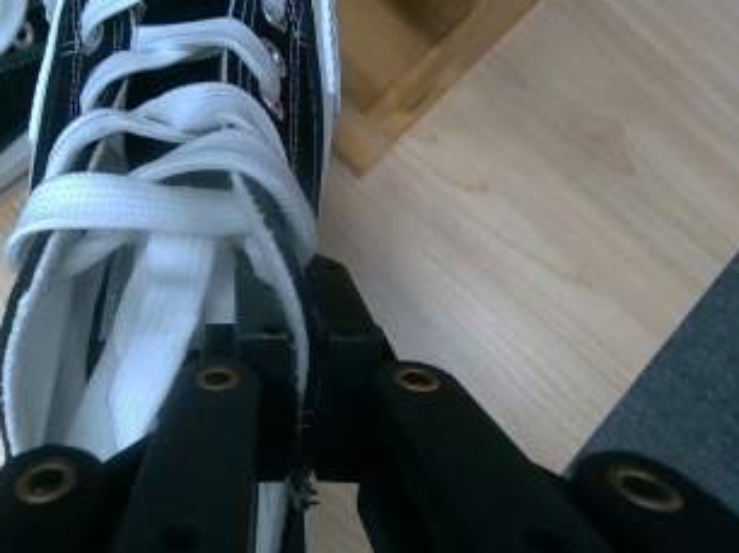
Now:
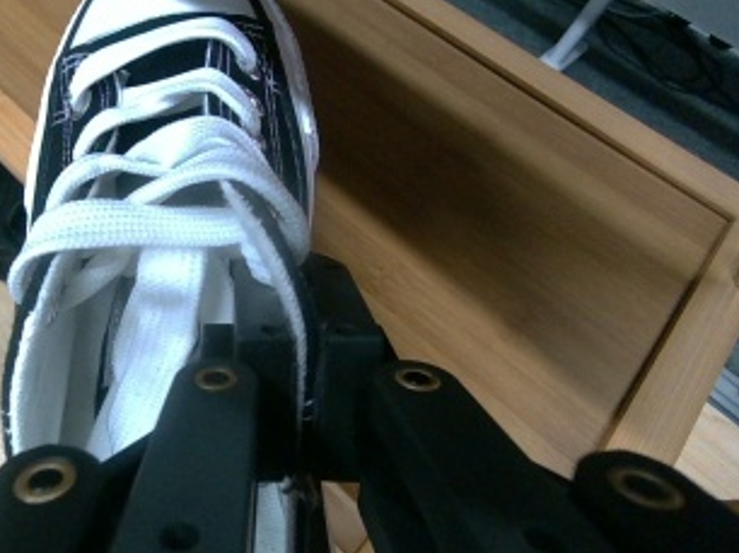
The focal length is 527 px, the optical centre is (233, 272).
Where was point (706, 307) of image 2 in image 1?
out of view
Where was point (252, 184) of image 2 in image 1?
moved
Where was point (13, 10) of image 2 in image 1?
out of view
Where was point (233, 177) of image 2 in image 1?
moved
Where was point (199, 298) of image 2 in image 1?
moved
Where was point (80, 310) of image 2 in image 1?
moved
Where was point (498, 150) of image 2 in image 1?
out of view
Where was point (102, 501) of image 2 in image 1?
on the gripper
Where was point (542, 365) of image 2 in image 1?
out of view
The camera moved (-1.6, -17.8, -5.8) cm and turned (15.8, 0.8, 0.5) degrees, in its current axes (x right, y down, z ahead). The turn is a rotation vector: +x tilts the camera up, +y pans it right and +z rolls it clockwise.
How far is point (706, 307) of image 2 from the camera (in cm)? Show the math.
Match in image 1: out of view, so can't triangulate
Depth by eye ≈ 20.1 cm
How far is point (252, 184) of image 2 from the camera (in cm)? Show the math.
Match in image 1: it moved, so can't triangulate
Depth by eye ≈ 9.4 cm
